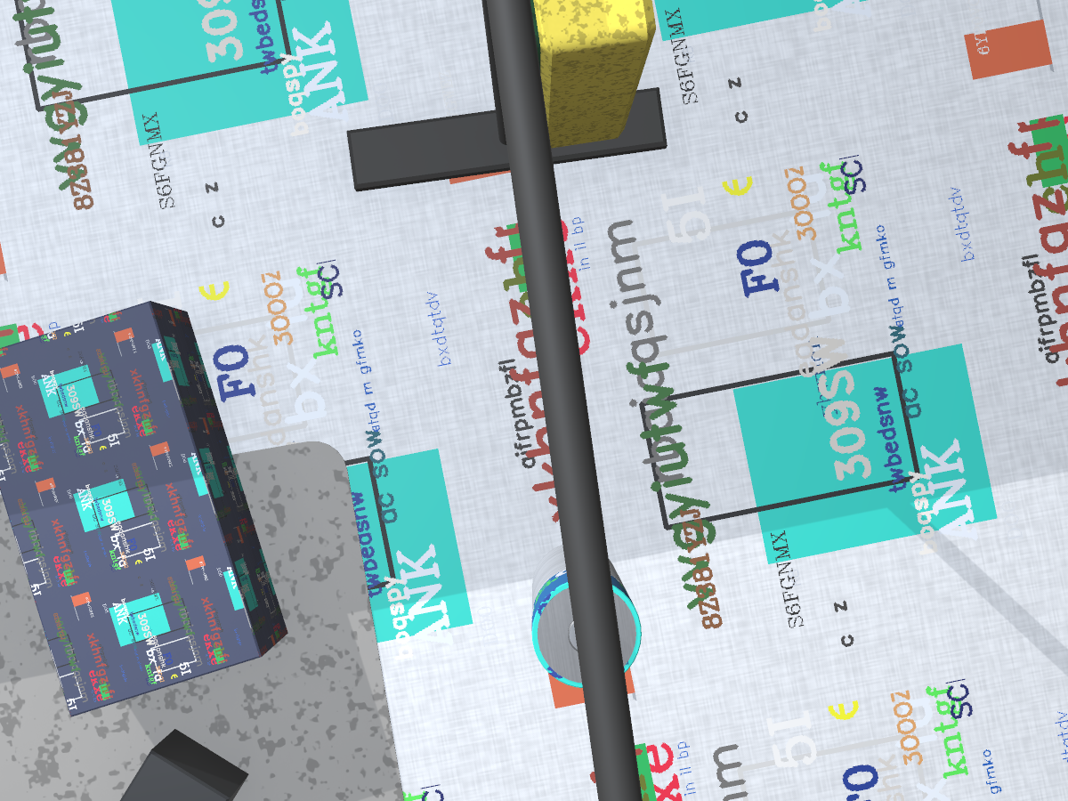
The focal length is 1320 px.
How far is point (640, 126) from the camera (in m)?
0.666
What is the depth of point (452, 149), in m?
0.666
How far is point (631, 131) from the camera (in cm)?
66.6
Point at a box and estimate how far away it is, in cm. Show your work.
Pixel: (130, 507)
Endpoints: (70, 325), (181, 680)
Apparent size = √((181 - 70)² + (680 - 325)²) = 372 px
Actual size ≈ 17.2 cm
Depth = focal length · actual size / apparent size = 1320 · 17.2 / 372 = 61.0 cm
